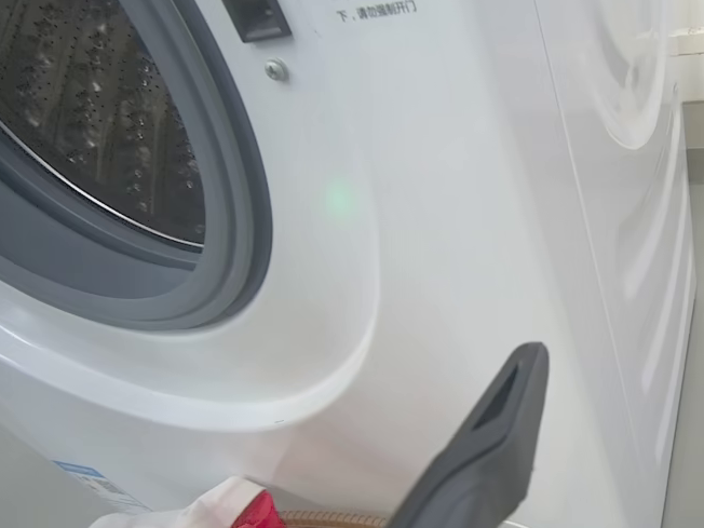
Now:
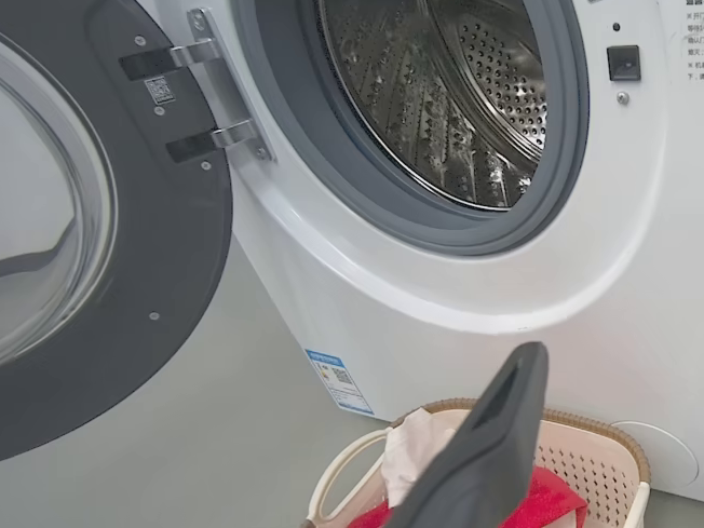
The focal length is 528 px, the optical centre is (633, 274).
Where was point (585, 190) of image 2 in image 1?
[288, 224]
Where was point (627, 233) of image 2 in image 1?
[366, 282]
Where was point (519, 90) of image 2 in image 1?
hidden
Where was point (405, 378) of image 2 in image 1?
[178, 485]
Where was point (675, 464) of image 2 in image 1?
out of view
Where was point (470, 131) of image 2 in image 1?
hidden
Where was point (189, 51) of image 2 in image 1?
out of view
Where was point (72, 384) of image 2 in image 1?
out of view
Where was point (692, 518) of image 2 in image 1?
out of view
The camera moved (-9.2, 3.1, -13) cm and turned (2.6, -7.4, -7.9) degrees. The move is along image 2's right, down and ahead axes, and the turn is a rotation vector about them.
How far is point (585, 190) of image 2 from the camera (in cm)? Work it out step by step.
Match in image 1: (288, 224)
Lens distortion: small
Corrected for the turn = (288, 224) rotated by (-2.6, 7.4, 7.9) degrees = (387, 212)
Disparity in x = 387 - 585 = -198 px
Pixels from centre = 387 - 633 = -246 px
Depth = (focal length * move right - pixels from centre * move ahead) / disparity = (528 * (-9.2) - (-246) * (-13)) / (-198) = (-4857.6 - 3198) / (-198) = -8055.6 / (-198) = 40.7 cm
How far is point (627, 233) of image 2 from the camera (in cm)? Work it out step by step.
Match in image 1: (366, 282)
Lens distortion: small
Corrected for the turn = (366, 282) rotated by (-2.6, 7.4, 7.9) degrees = (446, 275)
Disparity in x = 446 - 627 = -181 px
Pixels from centre = 446 - 633 = -187 px
Depth = (focal length * move right - pixels from centre * move ahead) / disparity = (528 * (-9.2) - (-187) * (-13)) / (-181) = (-4857.6 - 2431) / (-181) = -7288.6 / (-181) = 40.3 cm
